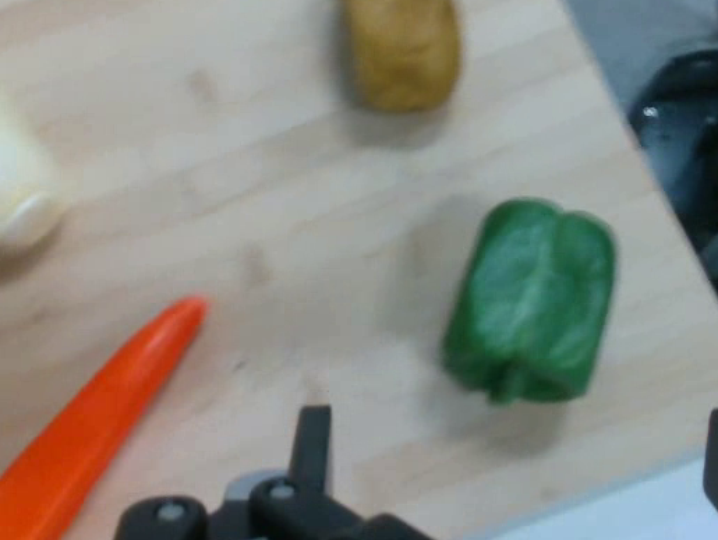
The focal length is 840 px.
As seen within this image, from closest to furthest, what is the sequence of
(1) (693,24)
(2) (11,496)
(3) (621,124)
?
(2) (11,496) < (3) (621,124) < (1) (693,24)

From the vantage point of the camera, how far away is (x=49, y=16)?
445 mm

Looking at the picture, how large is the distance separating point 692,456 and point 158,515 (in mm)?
315

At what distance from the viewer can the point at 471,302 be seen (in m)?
0.342

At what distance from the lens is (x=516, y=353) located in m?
0.334

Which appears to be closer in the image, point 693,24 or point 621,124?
point 621,124

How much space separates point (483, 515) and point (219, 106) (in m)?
0.235

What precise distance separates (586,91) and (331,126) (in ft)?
0.422

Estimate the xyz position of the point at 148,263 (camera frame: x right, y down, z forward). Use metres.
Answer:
(-0.101, -0.003, 0.409)

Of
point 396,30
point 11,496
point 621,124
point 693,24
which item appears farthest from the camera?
point 693,24

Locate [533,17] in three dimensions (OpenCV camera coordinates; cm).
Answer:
(8.9, -12.9, 43.3)

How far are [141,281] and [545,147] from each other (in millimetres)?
208

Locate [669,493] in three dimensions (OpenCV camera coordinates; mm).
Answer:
(138, 99, 374)

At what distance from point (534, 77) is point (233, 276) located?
0.180 m

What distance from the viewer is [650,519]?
0.372 m

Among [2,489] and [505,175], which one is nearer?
[2,489]

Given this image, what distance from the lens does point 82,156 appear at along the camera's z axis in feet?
1.393

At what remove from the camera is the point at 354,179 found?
416mm

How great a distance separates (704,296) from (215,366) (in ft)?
0.760

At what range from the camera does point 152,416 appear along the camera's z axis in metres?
0.390

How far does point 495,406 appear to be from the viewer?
0.385 metres

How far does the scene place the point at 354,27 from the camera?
386mm

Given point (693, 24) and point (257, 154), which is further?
point (693, 24)
